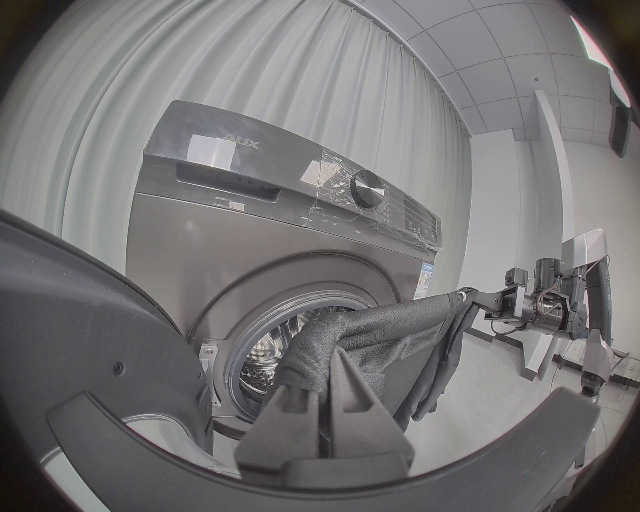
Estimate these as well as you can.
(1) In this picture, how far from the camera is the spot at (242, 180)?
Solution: 17.5 cm or so.
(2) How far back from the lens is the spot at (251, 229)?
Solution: Depth: 19.5 cm.
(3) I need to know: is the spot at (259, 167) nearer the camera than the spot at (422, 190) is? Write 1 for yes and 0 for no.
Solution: 1
